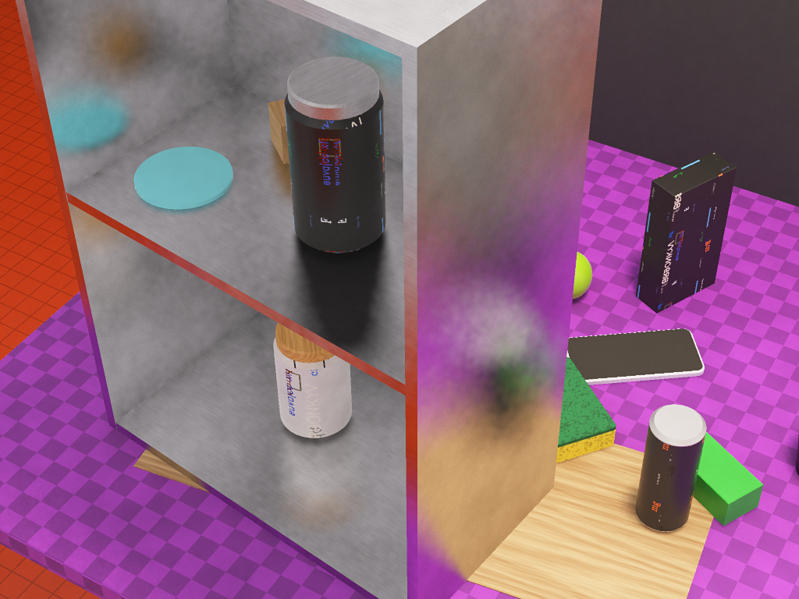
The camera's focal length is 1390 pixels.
Compute the depth of the jar near (336, 154) in camera coordinates. Answer in meters. No need to be exact. Number only.
=> 1.1
Which is the more distant of point (714, 299) and the can near (669, 467)?
=> point (714, 299)
Find which of the coaster near (183, 178) and the phone near (636, 356) lies farther from the camera.
=> phone
